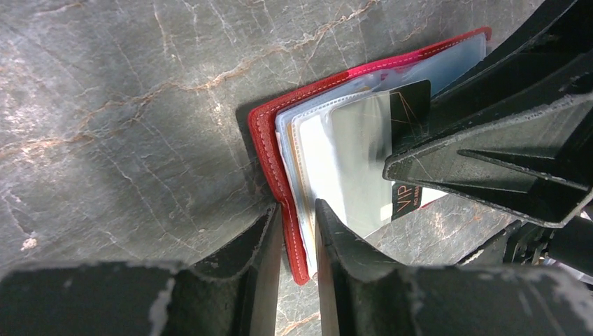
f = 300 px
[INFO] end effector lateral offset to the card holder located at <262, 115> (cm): 1.4 to the left
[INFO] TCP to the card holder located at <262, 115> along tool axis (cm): 1.8
